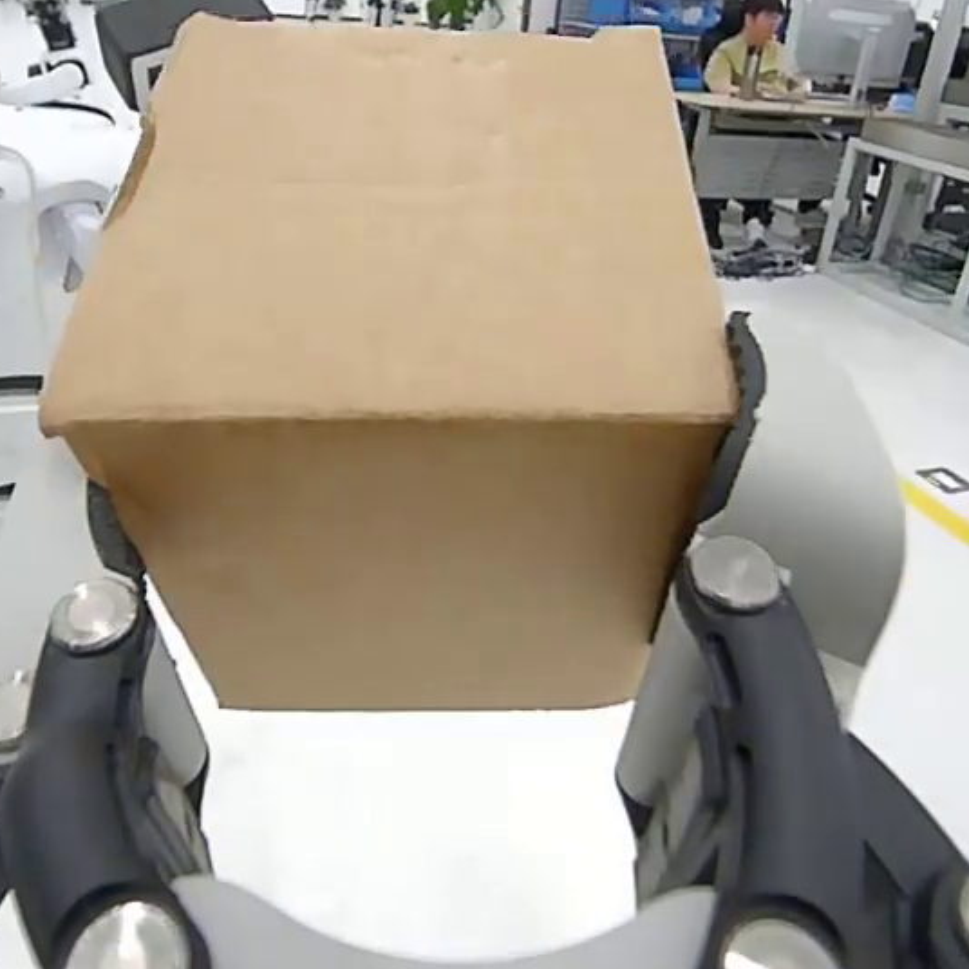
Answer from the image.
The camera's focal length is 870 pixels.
Q1. What is the longest measurement of the carton? Measure in cm. No need to be exact. Return JSON.
A1. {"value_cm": 11}

Q2. Not the length, the width: how wide is the carton? Measure in cm. No need to be exact. Return JSON.
A2. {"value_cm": 8}

Q3. distance camera the carton
Measure in cm. No need to be exact. Return JSON.
A3. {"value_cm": 10}

